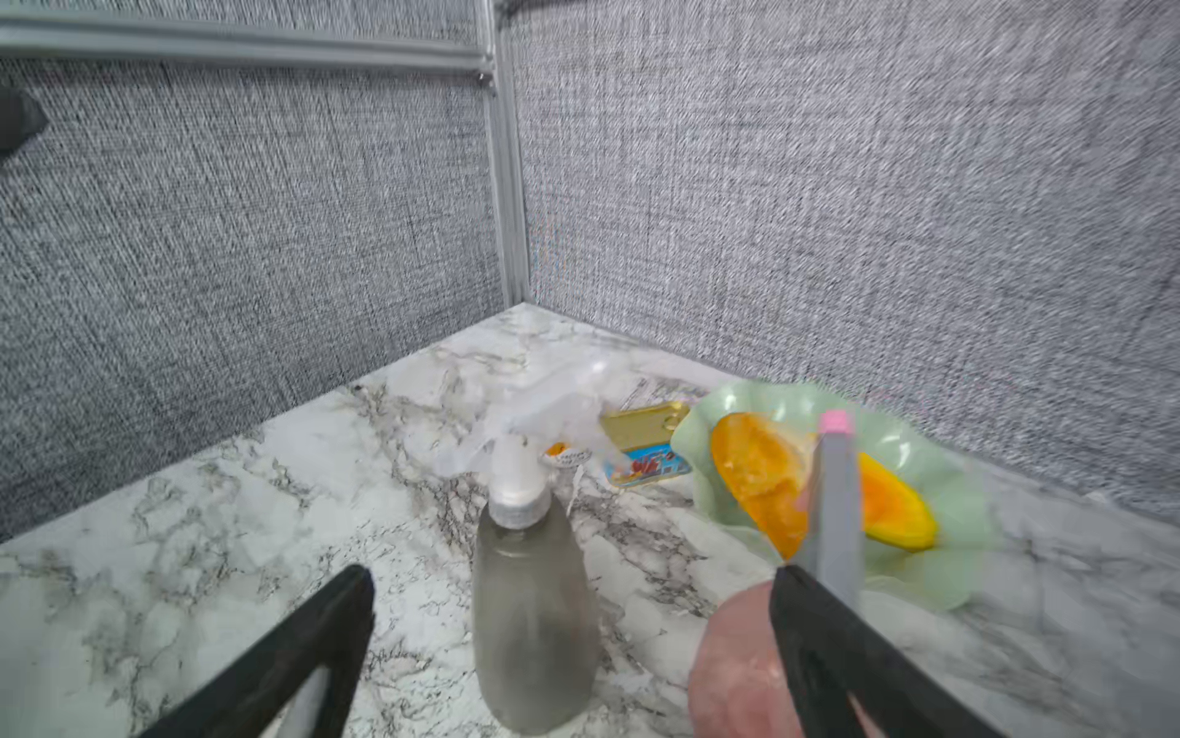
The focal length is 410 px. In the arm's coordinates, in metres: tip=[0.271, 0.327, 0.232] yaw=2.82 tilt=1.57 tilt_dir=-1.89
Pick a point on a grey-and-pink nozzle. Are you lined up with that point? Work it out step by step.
Grey-and-pink nozzle: pixel (833, 511)
Going straight down, the gripper lands: below the picture
Gap right in the picture ≈ 0.101 m
Gap up in the picture ≈ 0.061 m
Picture right, in the arm's axes = (cos(yaw), sin(yaw)) = (cos(2.82), sin(2.82)) = (-0.949, 0.316)
Picture up, in the arm's axes = (-sin(yaw), cos(yaw)) = (-0.316, -0.949)
Move = gap right · picture right + gap up · picture up = 0.101 · (-0.949, 0.316) + 0.061 · (-0.316, -0.949) = (-0.115, -0.026) m
New position = tip + move = (0.271, 0.327) + (-0.115, -0.026) = (0.156, 0.301) m
Distance to move = √((-0.115)² + (-0.026)²) = 0.118 m
Lined up (within 0.02 m)? 0.118 ≥ 0.02, so no
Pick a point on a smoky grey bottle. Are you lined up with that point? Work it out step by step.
Smoky grey bottle: pixel (537, 607)
Going straight down, the gripper lands: below the picture
Gap right in the picture ≈ -0.027 m
Gap up in the picture ≈ 0.072 m
Picture right, in the arm's axes = (cos(yaw), sin(yaw)) = (cos(2.82), sin(2.82)) = (-0.949, 0.316)
Picture up, in the arm's axes = (-sin(yaw), cos(yaw)) = (-0.316, -0.949)
Move = gap right · picture right + gap up · picture up = -0.027 · (-0.949, 0.316) + 0.072 · (-0.316, -0.949) = (0.003, -0.077) m
New position = tip + move = (0.271, 0.327) + (0.003, -0.077) = (0.274, 0.250) m
Distance to move = √(0.003² + (-0.077)²) = 0.077 m
Lined up (within 0.02 m)? 0.077 ≥ 0.02, so no
